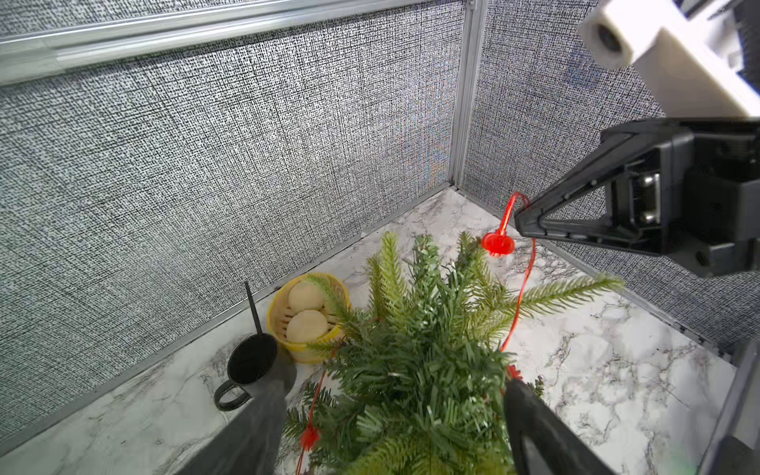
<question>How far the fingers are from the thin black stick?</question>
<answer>Approximately 15.9 in</answer>
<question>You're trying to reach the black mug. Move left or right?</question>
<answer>Left</answer>
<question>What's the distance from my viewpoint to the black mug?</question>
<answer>Approximately 16.5 in</answer>
